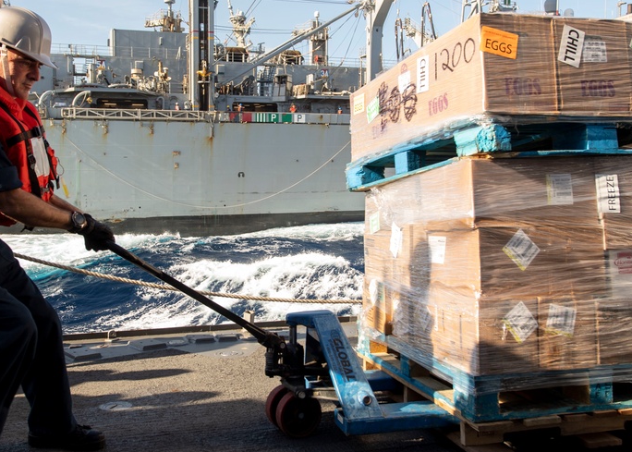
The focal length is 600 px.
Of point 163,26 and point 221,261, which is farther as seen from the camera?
point 163,26

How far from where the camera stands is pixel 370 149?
4.04 meters

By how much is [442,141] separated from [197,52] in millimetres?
24584

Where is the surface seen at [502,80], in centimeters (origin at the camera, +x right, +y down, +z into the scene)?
(86, -67, 285)

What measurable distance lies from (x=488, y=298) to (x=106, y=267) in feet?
55.7

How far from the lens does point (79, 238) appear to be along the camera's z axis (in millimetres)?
23406

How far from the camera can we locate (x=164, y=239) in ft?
76.4

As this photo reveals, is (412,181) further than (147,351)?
No

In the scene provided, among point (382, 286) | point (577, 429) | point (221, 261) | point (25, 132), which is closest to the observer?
point (25, 132)

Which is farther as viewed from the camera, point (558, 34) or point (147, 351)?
point (147, 351)

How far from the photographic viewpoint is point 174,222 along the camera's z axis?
23886mm

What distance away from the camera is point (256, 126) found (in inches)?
981

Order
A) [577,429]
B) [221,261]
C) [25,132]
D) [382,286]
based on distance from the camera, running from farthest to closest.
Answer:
[221,261]
[382,286]
[577,429]
[25,132]

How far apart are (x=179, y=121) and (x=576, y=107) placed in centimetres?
2208

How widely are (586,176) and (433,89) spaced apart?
0.86 metres

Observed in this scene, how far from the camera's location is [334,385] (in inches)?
121

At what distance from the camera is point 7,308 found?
241 cm

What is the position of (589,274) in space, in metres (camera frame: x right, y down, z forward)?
(1.30, 0.23, 3.00)

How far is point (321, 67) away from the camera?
31.8 meters

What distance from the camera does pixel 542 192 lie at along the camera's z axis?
116 inches

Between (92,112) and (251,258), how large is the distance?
9.18 metres

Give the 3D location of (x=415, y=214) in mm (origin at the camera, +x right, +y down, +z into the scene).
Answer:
(541, -62, 3356)

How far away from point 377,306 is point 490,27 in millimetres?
1821
